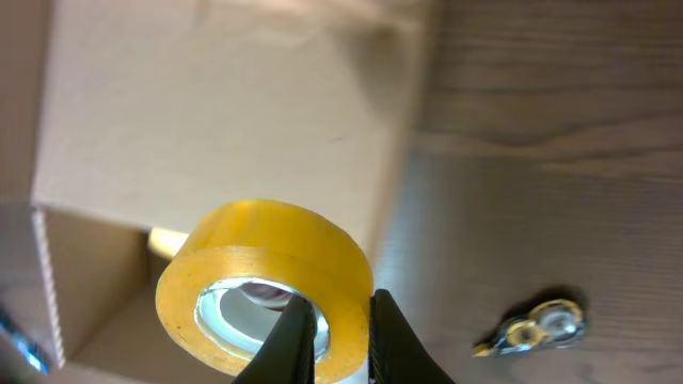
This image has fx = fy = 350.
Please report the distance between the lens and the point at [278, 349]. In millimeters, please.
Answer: 65 millimeters
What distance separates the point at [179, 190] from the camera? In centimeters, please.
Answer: 19.5 centimeters
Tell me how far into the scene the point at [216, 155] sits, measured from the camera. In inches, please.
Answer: 7.5 inches
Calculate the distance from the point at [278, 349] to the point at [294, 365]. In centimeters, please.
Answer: 0.4 centimeters
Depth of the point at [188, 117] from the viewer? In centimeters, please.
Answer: 19.0 centimeters
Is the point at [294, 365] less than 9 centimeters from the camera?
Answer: Yes
